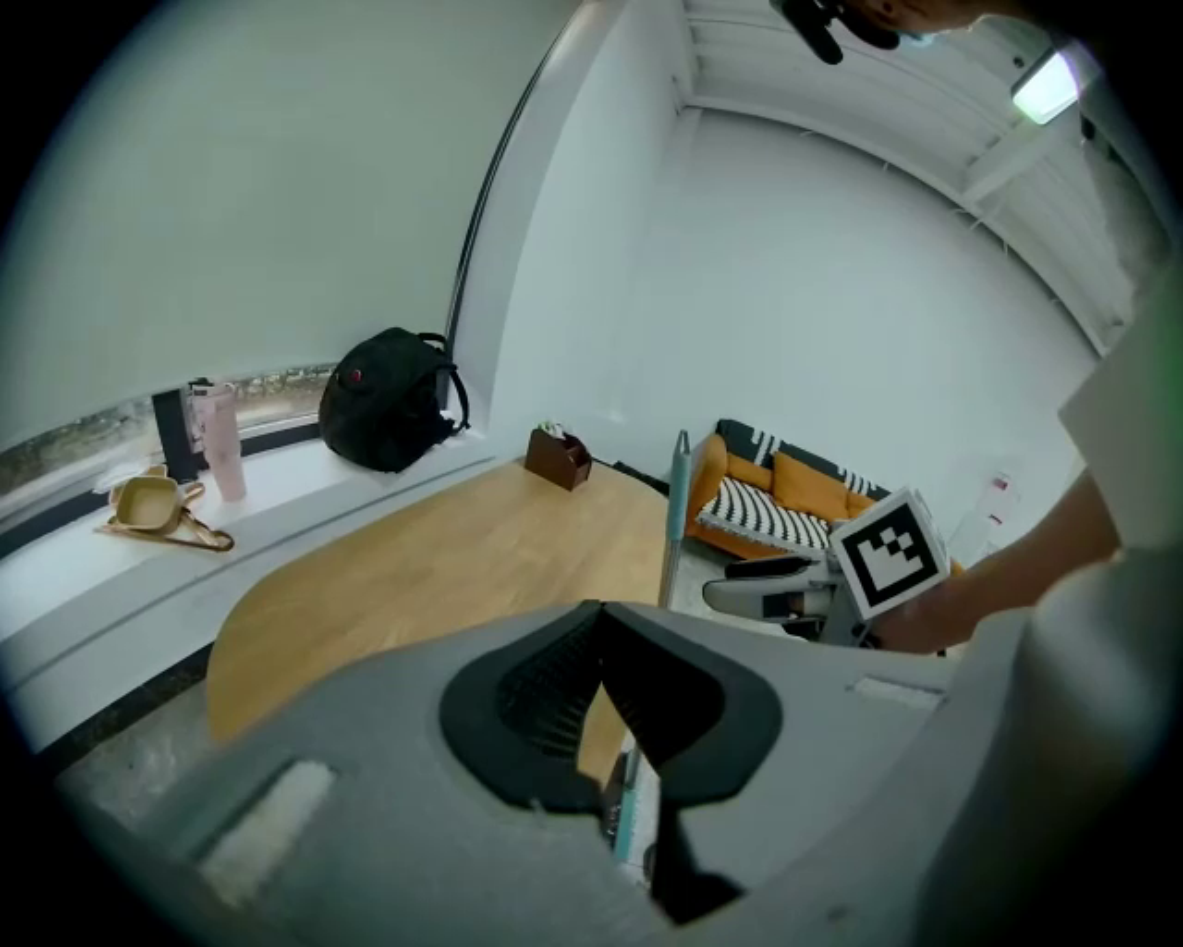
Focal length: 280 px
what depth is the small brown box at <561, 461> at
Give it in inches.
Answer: 27.6 in.
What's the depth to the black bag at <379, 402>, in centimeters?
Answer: 54.3 cm.
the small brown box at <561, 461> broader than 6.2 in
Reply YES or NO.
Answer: NO.
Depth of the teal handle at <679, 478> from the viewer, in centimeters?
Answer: 29.5 cm.
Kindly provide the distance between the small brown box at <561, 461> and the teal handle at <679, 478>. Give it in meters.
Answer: 0.444 m.
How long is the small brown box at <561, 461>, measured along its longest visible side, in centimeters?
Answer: 17.4 cm.
